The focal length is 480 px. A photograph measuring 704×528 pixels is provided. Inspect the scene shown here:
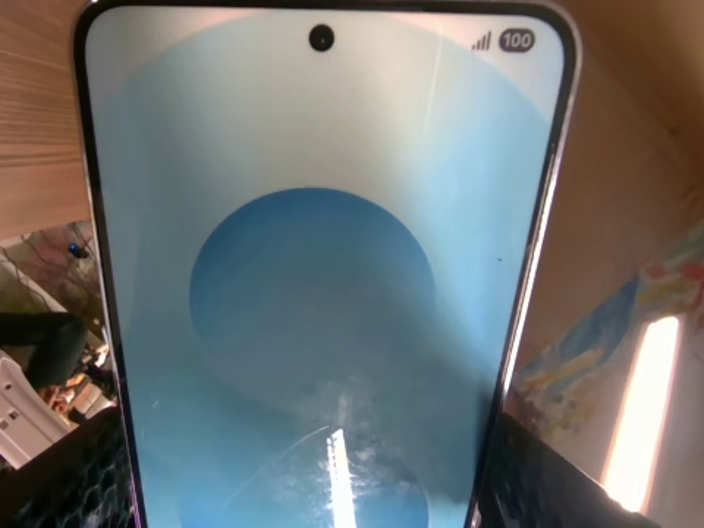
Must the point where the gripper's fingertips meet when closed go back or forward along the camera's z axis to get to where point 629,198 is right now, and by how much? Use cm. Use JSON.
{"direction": "forward", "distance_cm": 74.8}

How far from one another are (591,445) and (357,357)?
2.494 metres

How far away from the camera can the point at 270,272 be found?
0.077 m

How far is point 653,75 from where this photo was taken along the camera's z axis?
74.8 centimetres

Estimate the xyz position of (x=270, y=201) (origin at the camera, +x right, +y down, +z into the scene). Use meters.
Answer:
(-0.013, -0.010, 0.073)

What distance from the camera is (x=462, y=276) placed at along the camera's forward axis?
0.079 m

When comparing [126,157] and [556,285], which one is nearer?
[126,157]

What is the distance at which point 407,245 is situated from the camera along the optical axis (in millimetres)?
77

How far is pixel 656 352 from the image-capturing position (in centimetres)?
210.9

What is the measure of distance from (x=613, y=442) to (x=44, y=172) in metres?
2.304

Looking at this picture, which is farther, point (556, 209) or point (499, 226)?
point (556, 209)

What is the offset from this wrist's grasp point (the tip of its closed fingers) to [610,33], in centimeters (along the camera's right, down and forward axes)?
(38.7, -37.3, 63.6)

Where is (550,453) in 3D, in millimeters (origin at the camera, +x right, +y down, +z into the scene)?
(31, 30, 77)

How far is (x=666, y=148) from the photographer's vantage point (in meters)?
0.813

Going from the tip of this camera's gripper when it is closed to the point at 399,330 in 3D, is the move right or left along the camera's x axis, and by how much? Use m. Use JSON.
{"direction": "right", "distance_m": 0.018}

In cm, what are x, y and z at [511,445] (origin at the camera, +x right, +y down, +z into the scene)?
(2.8, 3.2, 8.6)

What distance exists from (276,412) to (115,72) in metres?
0.061

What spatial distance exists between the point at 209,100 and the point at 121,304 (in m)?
0.037

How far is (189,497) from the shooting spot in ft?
0.296

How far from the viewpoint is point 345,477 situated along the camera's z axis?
9.0 cm

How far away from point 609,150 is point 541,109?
867 mm

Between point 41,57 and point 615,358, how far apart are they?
2.588 metres

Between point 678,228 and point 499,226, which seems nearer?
point 499,226

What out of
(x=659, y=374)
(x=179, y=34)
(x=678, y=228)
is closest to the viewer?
(x=179, y=34)

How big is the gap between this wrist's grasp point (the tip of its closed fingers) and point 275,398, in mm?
15

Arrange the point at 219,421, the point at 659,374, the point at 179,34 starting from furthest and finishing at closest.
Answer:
the point at 659,374 → the point at 219,421 → the point at 179,34

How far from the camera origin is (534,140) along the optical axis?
0.235ft
